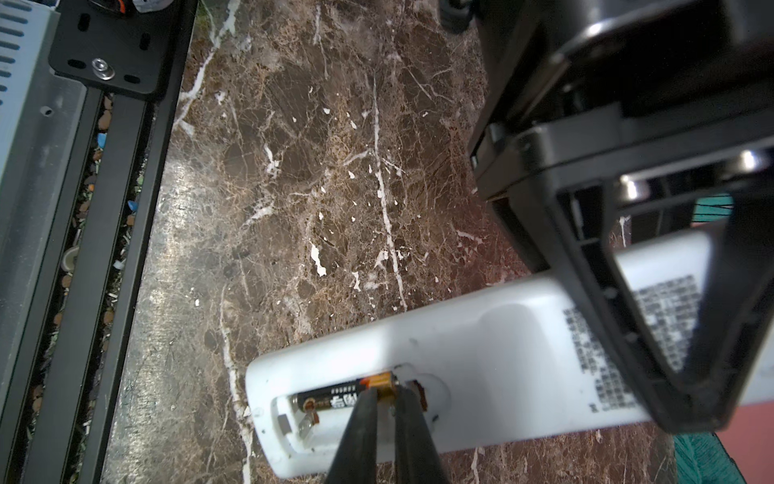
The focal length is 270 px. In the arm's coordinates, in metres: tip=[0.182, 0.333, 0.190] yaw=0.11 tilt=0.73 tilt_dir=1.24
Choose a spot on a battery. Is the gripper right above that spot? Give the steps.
Battery: pixel (331, 396)
Going straight down, the gripper lands at: (314, 341)
Gap right in the image ≈ -0.014 m, after correcting for the viewing angle (in raw pixels, the point is right of the landing spot)
Gap up in the image ≈ 0.001 m
Image right, in the arm's axes = (cos(yaw), sin(yaw)) = (cos(0.11), sin(0.11)) = (0.994, 0.110)
Image up, in the arm's axes = (-sin(yaw), cos(yaw)) = (-0.110, 0.994)
Move = gap right × image right + gap up × image up = -0.014 × (0.994, 0.110) + 0.001 × (-0.110, 0.994) = (-0.014, -0.001) m
Target = tip + move = (0.182, 0.333) + (-0.014, -0.001) = (0.168, 0.332) m
Length of the move = √((-0.014)² + (-0.001)²) = 0.014 m
Lined up (within 0.02 m)? 0.014 < 0.02, so yes
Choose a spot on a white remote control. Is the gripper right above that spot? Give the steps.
White remote control: pixel (481, 335)
Going straight down, the gripper lands at: (314, 341)
Gap right in the image ≈ 0.027 m
Gap up in the image ≈ 0.023 m
Image right, in the arm's axes = (cos(yaw), sin(yaw)) = (cos(0.11), sin(0.11)) = (0.994, 0.110)
Image up, in the arm's axes = (-sin(yaw), cos(yaw)) = (-0.110, 0.994)
Move = gap right × image right + gap up × image up = 0.027 × (0.994, 0.110) + 0.023 × (-0.110, 0.994) = (0.024, 0.026) m
Target = tip + move = (0.182, 0.333) + (0.024, 0.026) = (0.206, 0.359) m
Length of the move = √(0.024² + 0.026²) = 0.035 m
Lined up (within 0.02 m)? 0.035 ≥ 0.02, so no
